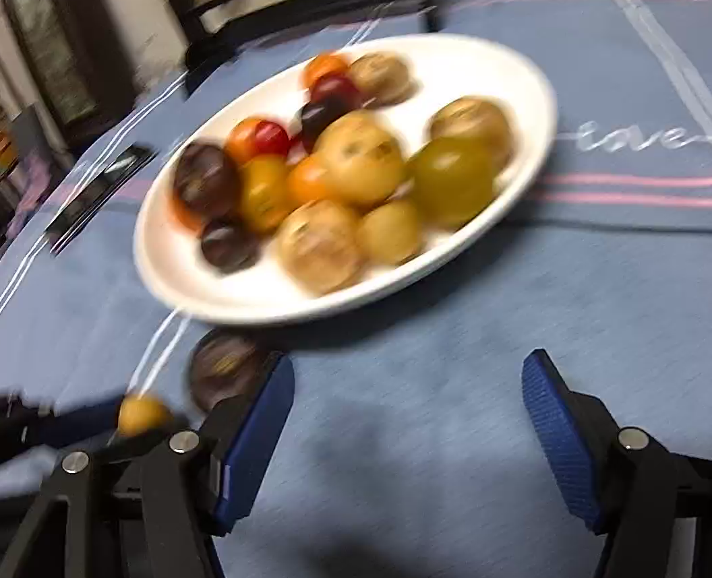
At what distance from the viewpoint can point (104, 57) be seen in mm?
1185

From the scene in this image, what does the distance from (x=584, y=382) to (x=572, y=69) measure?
0.762ft

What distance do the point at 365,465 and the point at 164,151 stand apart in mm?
373

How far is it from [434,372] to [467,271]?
0.156 ft

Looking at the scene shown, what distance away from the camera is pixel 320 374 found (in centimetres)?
16.5

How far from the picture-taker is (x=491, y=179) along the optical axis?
0.509 ft

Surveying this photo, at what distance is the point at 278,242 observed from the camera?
0.588 ft

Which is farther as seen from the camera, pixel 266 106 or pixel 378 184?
pixel 266 106

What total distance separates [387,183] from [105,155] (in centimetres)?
45.6

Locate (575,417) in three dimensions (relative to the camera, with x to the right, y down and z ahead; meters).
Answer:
(0.047, 0.030, 0.080)

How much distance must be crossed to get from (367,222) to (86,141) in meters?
1.90

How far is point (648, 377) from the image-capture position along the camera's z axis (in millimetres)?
114

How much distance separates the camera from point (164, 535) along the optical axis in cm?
5.5

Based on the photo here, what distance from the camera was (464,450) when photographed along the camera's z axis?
0.412 feet

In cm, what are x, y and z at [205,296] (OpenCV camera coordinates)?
(-7.5, 0.5, 19.7)

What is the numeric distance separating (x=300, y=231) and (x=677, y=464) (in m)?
0.15

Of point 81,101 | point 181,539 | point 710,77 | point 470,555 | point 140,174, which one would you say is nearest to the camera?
point 181,539

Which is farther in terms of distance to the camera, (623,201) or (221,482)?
(623,201)

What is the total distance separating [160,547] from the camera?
5.2cm

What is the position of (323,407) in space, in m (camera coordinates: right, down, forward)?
(-0.013, 0.046, 0.156)

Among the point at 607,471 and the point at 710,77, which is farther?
the point at 710,77

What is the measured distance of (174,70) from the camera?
1.34 m

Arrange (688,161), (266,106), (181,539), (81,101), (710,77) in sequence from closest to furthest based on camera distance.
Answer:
(181,539)
(688,161)
(710,77)
(266,106)
(81,101)
